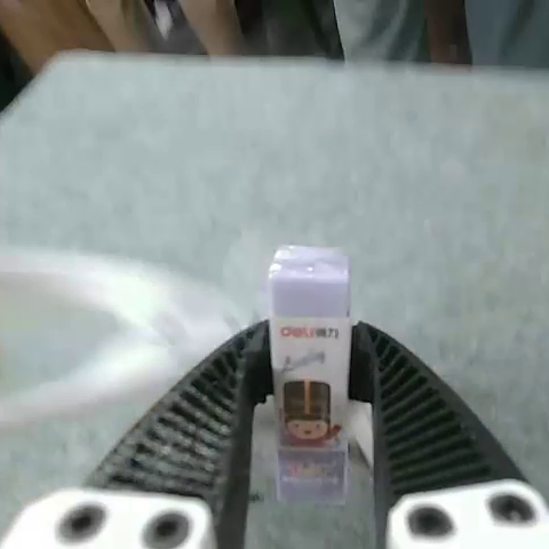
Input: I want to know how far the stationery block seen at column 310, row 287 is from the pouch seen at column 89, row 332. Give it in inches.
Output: 13.5 in
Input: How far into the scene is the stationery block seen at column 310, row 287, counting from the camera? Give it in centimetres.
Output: 12.0 cm
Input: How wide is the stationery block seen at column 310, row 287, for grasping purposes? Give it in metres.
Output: 0.019 m
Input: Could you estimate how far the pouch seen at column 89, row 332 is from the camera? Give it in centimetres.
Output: 40.3 cm
